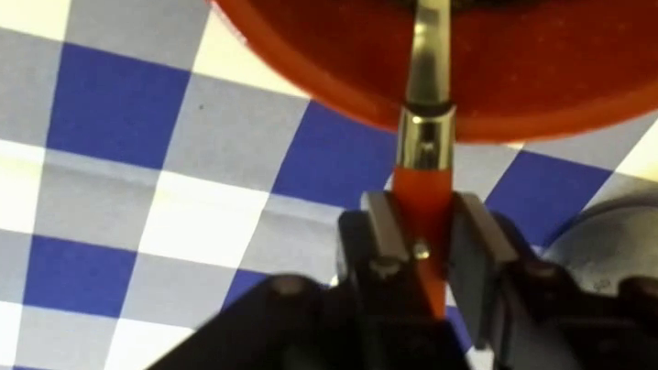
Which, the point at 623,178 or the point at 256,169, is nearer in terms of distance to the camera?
the point at 256,169

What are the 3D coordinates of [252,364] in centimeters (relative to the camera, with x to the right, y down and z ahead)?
(-1.2, 2.7, 10.2)

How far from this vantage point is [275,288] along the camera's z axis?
4.72 inches

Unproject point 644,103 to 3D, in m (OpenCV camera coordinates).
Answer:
(0.080, -0.021, 0.174)

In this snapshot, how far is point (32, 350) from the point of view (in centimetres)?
30.0

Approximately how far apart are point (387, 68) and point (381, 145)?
0.077 m

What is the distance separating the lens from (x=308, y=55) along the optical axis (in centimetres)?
15.2

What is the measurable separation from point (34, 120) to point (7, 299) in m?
0.096

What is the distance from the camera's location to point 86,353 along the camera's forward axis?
0.307 m

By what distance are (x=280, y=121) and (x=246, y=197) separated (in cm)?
3.8

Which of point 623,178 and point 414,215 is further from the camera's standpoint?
point 623,178

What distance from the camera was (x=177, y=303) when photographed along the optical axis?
0.955 ft

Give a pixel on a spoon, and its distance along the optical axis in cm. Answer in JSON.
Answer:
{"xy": [431, 48], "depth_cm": 15.4}

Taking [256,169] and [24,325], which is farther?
[24,325]

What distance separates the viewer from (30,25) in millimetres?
198

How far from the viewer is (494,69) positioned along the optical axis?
18.3 centimetres

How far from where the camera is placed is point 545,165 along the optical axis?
0.262 meters

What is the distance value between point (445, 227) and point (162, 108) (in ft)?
0.356
